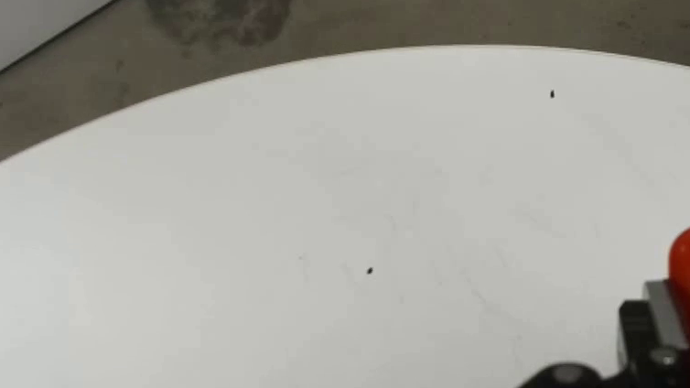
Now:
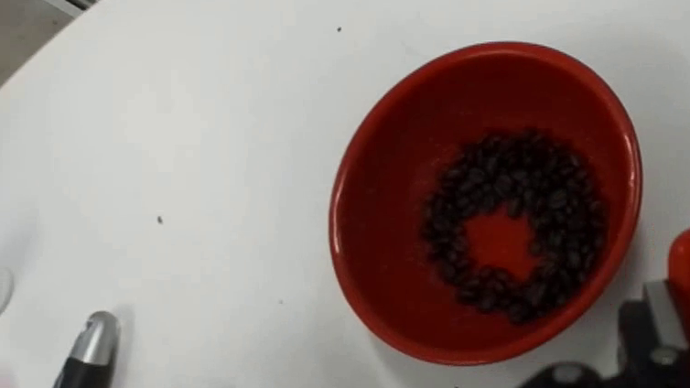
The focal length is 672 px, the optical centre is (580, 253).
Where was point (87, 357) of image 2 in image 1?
out of view
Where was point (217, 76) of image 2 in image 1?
[162, 345]
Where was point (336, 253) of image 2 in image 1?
out of view
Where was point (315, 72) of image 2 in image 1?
[339, 346]
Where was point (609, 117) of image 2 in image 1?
out of view
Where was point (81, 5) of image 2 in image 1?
out of view
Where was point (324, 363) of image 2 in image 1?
out of view
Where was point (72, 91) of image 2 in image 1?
out of view
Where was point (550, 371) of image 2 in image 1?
on the gripper
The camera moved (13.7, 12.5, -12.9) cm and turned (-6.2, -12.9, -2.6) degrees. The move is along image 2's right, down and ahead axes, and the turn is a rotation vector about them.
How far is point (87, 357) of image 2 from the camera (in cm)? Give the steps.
Same point in image 1: out of view, so can't triangulate
Depth: about 40.5 cm
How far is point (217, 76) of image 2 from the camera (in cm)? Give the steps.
Same point in image 1: (162, 345)
Lens distortion: small
Without the rotation = (162, 345) rotated by (6.2, 12.9, 2.6) degrees = (349, 252)
Parallax in y = 252 - 76 = 176 px
Pixels from centre = 252 - 253 = -1 px
Depth = (focal length * move down - pixels from centre * move ahead) / parallax = (672 * 12.5 - (-1) * (-12.9)) / 176 = (8400 - 12.9) / 176 = 8387.1 / 176 = 47.7 cm
